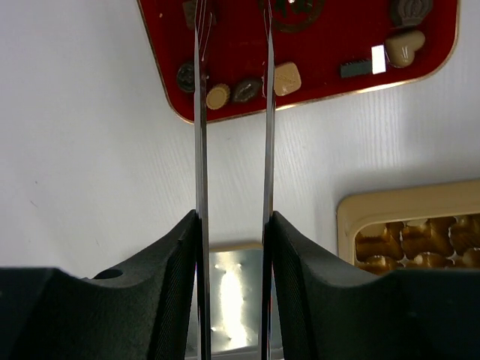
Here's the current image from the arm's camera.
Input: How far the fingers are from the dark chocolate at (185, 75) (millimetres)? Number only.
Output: 157
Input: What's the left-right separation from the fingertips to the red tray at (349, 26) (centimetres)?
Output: 9.5 to the right
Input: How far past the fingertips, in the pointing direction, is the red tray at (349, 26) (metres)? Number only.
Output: 0.173
